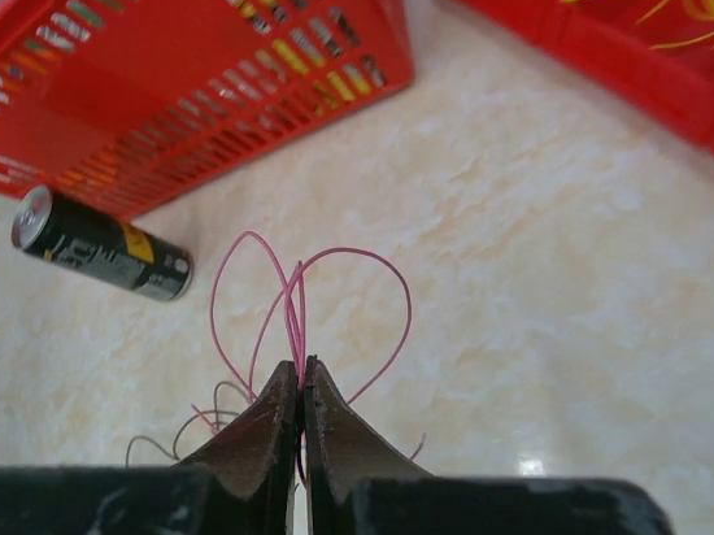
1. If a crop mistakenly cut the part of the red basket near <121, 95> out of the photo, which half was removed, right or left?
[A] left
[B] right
[A] left
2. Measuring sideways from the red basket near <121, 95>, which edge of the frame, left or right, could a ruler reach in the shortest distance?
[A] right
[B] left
[B] left
